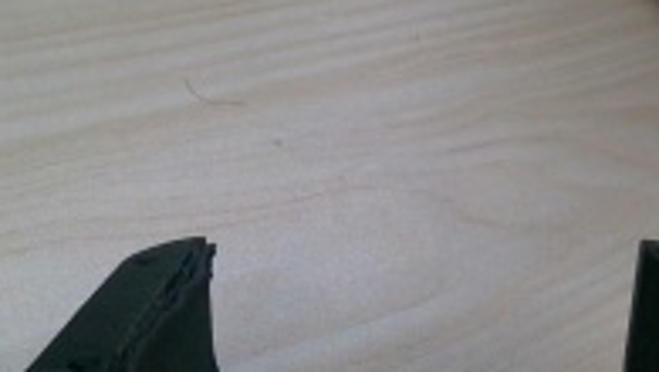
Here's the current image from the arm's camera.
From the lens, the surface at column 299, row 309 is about 13.6 cm away.
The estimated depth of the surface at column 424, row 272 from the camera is 14.3 cm.
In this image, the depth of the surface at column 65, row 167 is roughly 15.0 cm.
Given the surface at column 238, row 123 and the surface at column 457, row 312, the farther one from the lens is the surface at column 238, row 123.
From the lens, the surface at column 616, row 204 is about 15.6 cm away.
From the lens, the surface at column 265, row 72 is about 16.9 cm away.
